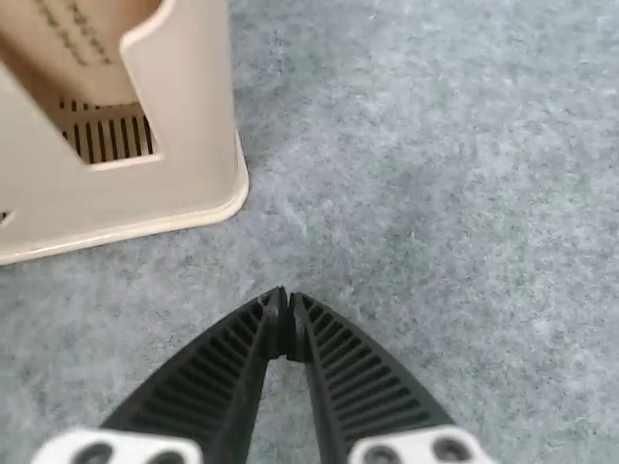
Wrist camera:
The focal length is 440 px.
(1) Please report how much more distance separates the camera from the surface at (272, 184) than from the beige slotted plastic basket located at (183, 144). Answer in centimetres.
Solution: 6.0 centimeters behind.
(2) How far into the scene is the surface at (282, 440), counting from the camera, in centimetres?
Solution: Approximately 15.7 centimeters.
(3) How far from the camera would you say the surface at (208, 376) is, in centimetres?
Solution: I'd say 9.6 centimeters.
